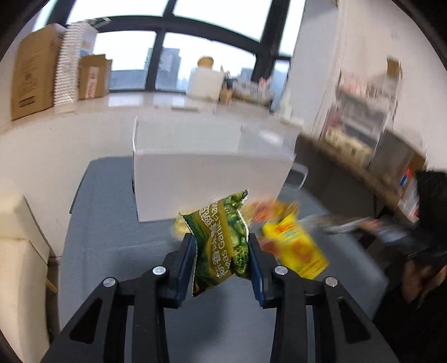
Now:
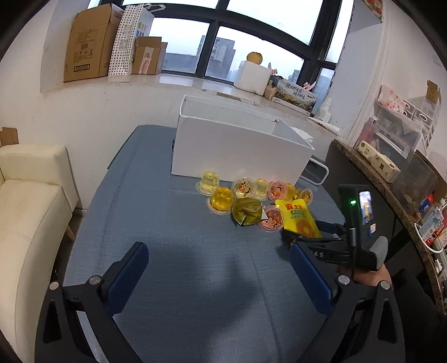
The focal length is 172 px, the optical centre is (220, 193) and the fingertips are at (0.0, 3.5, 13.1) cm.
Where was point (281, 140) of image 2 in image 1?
[256, 159]
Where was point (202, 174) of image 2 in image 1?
[175, 214]
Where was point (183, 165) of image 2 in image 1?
[151, 208]
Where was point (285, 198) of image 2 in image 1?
[272, 219]
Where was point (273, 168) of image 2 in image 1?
[252, 186]
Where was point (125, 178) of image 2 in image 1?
[90, 240]
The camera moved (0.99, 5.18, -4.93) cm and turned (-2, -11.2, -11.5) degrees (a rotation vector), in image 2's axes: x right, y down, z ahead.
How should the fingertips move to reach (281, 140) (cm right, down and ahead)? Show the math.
Match in image 1: (256, 159)
Lens distortion: too large to triangulate
Depth by eye: about 30.0 cm
Right of the camera: about 11.6 cm
Down from the camera: about -9.9 cm
Offset = (right, down, depth) - fingertips = (11.6, -9.9, 30.0) - (0.0, 3.5, 13.1) = (11.6, -13.4, 16.9) cm
Would the fingertips close on that exact spot? no
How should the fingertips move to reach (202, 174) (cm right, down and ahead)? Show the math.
Match in image 1: (175, 214)
Lens distortion: small
Without the rotation = (175, 214) rotated by (2, 11.2, 11.5) degrees = (207, 202)
Parallax in y = 202 - 174 = 28 px
Pixels from centre = 202 - 193 = 9 px
Depth = (focal length * move down - pixels from centre * move ahead) / parallax = (172 * 5.18 - 9 * (-4.93)) / 28 = (890.96 - (-44.37)) / 28 = 935.33 / 28 = 33.4 cm
Right of the camera: about -3.6 cm
Down from the camera: about -3.8 cm
Offset = (right, down, depth) - fingertips = (-3.6, -3.8, 33.4) - (0.0, 3.5, 13.1) = (-3.6, -7.3, 20.3) cm
Would the fingertips close on that exact spot? no
